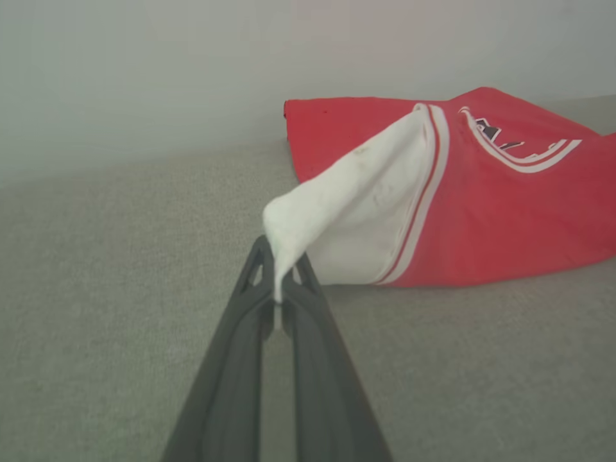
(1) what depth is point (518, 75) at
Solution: It's roughly 54.3 cm from the lens.
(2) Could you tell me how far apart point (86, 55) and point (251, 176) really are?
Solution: I'd say 26.2 cm.
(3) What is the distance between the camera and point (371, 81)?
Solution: The camera is 47.0 cm from point (371, 81).
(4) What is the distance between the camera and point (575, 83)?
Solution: 59.4 cm from the camera.
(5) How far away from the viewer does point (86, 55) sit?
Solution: That's 33.7 cm.
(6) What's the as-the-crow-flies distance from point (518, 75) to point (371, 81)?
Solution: 28.3 cm
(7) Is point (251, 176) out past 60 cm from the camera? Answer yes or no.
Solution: no
